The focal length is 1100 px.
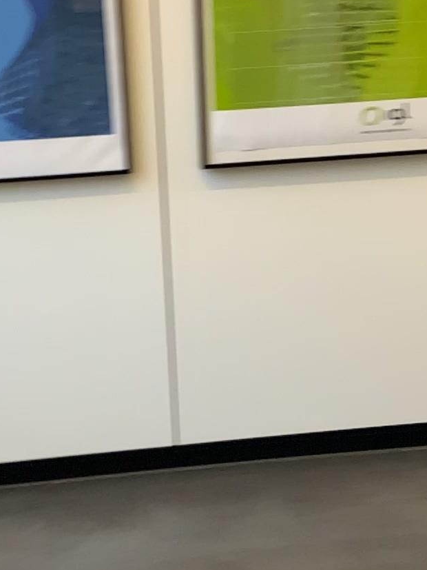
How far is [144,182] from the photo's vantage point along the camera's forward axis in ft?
8.87

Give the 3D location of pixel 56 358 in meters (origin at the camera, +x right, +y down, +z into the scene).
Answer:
(-0.40, 0.19, 2.84)

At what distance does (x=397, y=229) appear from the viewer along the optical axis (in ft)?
9.27

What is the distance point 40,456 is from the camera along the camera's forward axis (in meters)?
2.95

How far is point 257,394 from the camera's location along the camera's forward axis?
2.96m

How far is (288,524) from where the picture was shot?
2.74 metres

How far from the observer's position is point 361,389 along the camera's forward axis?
298 centimetres

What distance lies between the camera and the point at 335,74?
2.64m

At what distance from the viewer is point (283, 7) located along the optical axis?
2565mm

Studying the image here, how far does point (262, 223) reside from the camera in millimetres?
2780
